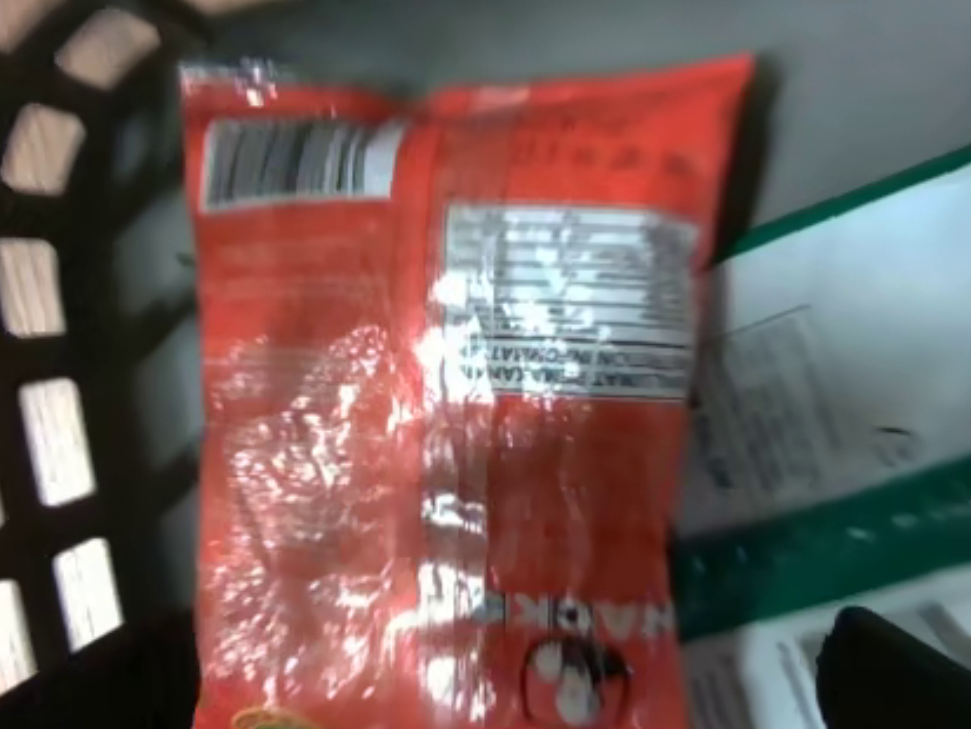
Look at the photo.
- To center the green-and-white packet at (967, 429) on the gripper's axis, what sideways and vertical motion is required? I need it in centimetres.
= 8.5 to the right; 0.3 up
- how much further does the gripper need to advance to be level with the green-and-white packet at (967, 429)
I need it in centimetres. Just the number.
= 4.9
